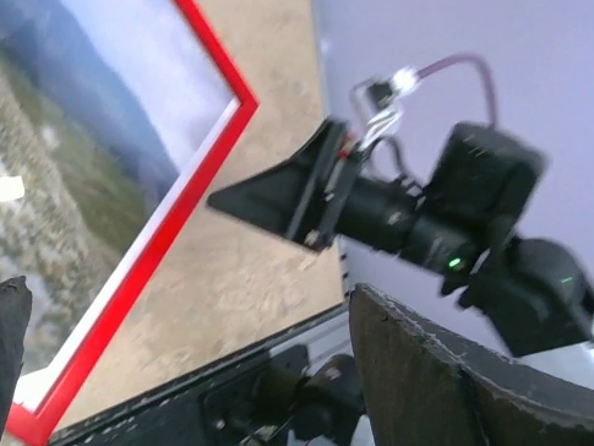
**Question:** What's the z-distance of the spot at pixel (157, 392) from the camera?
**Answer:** approx. 20.2 in

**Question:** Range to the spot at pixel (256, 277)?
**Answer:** approx. 25.4 in

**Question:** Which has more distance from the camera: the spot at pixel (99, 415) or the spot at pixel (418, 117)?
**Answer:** the spot at pixel (418, 117)

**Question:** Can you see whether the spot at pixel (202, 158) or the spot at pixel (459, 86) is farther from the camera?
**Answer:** the spot at pixel (459, 86)

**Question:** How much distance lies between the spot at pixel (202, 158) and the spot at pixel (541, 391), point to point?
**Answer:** approx. 20.5 in

